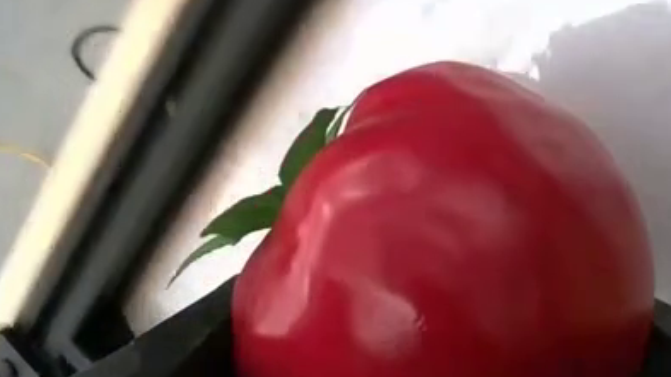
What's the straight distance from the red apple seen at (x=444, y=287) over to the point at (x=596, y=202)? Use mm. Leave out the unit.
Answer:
24
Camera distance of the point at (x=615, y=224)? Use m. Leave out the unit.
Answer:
0.070
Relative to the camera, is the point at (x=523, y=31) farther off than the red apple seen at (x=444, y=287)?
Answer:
Yes
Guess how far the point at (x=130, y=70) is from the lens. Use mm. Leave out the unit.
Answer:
141
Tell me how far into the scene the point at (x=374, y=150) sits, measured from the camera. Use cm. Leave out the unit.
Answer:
7.0
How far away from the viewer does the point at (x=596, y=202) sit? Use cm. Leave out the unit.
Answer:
6.9
